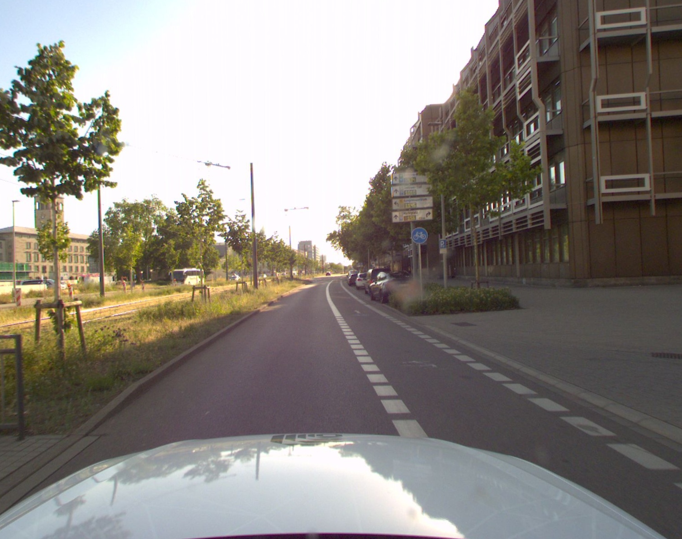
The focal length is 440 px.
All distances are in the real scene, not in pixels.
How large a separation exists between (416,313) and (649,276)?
15229 millimetres

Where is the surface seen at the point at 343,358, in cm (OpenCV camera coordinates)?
(1, 152, 764)

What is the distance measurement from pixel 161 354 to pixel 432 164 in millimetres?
14075

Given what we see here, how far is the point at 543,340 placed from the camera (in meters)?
9.43

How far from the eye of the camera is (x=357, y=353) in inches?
318

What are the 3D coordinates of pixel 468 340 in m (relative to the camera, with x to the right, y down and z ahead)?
(2.61, 1.46, 9.50)

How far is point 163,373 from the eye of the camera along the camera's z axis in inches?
248

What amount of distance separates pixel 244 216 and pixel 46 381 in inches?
870

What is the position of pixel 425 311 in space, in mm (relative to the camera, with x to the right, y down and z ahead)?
(3027, 1512, 16434)

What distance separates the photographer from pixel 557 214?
26.1 meters

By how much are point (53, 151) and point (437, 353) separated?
23.7ft

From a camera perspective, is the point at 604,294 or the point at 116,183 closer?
the point at 116,183

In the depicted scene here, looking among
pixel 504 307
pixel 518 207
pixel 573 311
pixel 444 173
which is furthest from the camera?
pixel 518 207

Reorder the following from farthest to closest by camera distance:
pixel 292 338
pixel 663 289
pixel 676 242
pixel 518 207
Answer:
pixel 518 207
pixel 676 242
pixel 663 289
pixel 292 338

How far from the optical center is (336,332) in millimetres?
11064

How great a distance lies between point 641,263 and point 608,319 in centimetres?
1458

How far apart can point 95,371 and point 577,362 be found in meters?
7.12

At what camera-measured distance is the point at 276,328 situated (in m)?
11.9

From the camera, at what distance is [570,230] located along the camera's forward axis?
2481cm

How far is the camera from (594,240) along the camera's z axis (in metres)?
24.1

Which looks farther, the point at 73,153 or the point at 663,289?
the point at 663,289

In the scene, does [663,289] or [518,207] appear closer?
[663,289]

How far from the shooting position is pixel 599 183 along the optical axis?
22915mm
